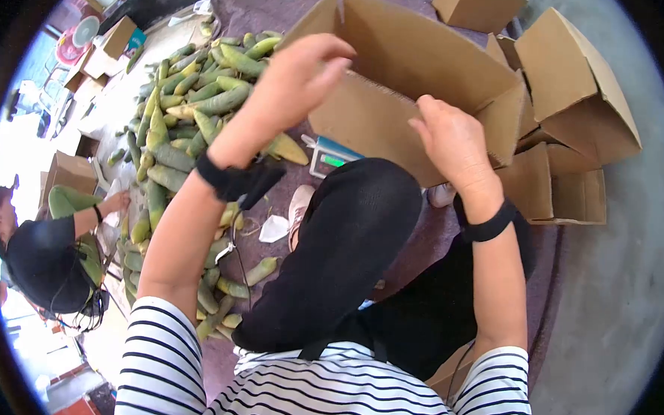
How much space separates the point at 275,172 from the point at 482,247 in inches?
10.11

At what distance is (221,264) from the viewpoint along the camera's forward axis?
2.194ft

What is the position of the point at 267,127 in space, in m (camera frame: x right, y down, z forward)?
(-0.057, -0.071, 0.189)

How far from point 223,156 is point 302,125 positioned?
0.554m

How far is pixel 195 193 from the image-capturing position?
0.191 m

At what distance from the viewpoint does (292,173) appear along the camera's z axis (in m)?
0.705

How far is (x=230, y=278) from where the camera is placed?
66.4cm

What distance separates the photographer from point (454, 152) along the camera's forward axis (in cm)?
21.4

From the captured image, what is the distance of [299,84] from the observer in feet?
0.593

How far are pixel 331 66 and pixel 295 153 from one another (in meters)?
0.488

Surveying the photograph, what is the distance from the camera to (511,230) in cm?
20.0

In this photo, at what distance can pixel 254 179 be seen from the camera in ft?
0.834

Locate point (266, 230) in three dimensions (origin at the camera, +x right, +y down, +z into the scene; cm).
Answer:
(-20.4, 7.1, 69.7)

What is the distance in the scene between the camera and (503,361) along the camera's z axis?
0.534 ft

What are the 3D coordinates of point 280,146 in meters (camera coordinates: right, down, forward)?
(-0.152, -0.179, 0.655)
